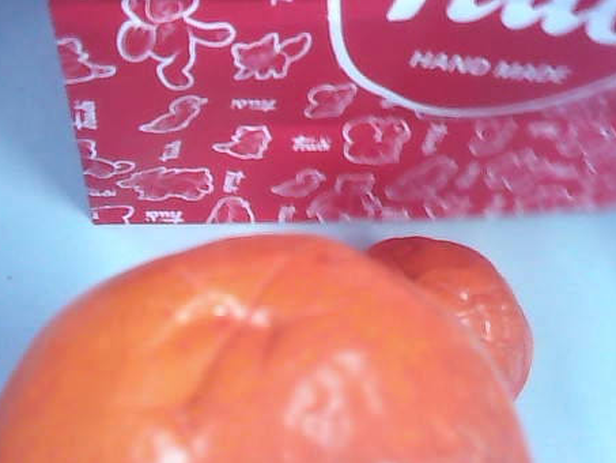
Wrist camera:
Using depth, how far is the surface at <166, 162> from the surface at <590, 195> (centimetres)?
roughly 18.5 centimetres
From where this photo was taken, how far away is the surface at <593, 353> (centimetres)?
roughly 28.4 centimetres
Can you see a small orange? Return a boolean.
true
